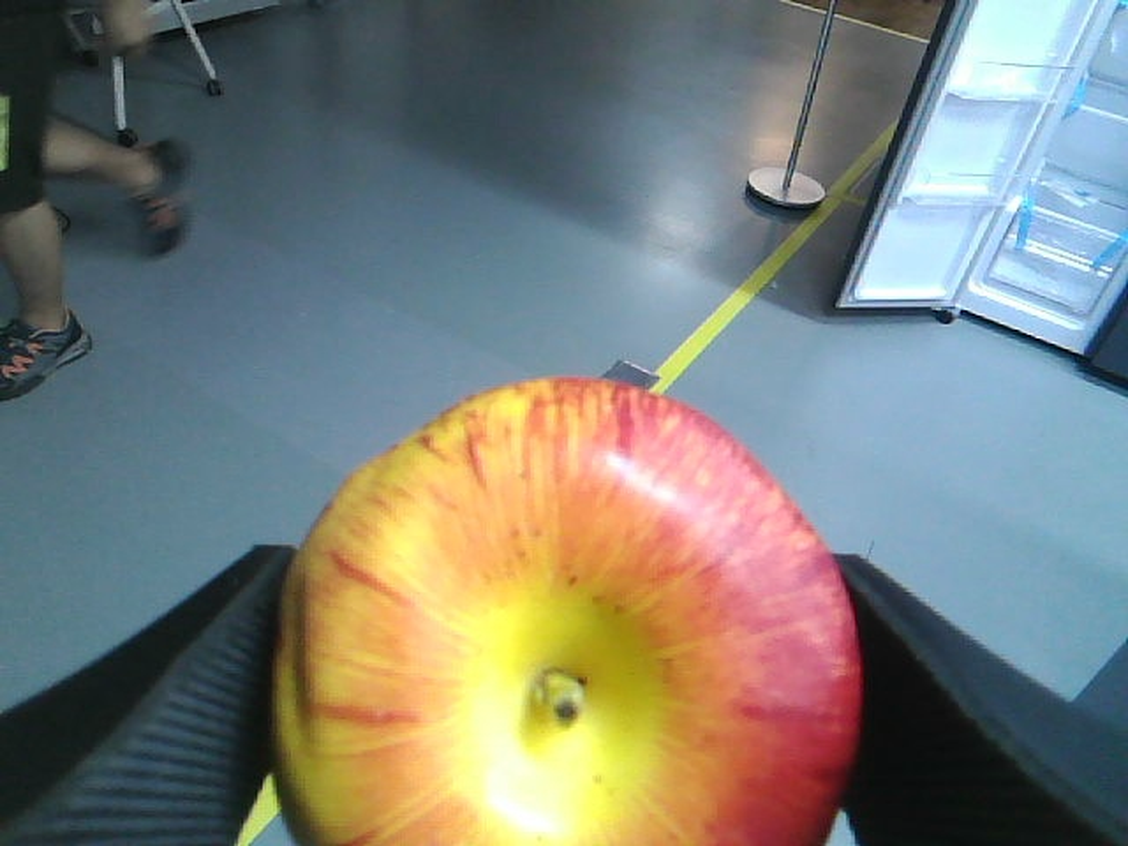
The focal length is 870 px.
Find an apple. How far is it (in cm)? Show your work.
Position in the image: (570, 624)
Edges: (281, 611), (850, 611)
Apparent size = 850 − 281 = 569 px
True size ≈ 6.8 cm
Distance = focal length × true size ÷ apparent size = 870 × 6.8 ÷ 569 = 10.4 cm
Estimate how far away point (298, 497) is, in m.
1.68
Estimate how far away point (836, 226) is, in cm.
288.6
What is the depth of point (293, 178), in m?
2.69
